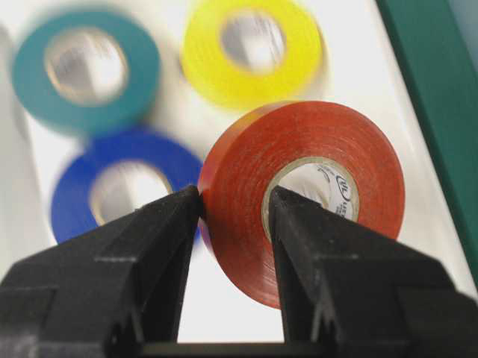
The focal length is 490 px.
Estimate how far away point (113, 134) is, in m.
0.226
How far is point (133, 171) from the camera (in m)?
0.228
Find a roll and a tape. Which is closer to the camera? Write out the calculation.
Roll: at (85, 74), depth ≈ 24.9 cm
Tape: at (319, 149), depth ≈ 15.0 cm
Comparison: 15.0 < 24.9
Answer: tape
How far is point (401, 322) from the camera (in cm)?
7.6
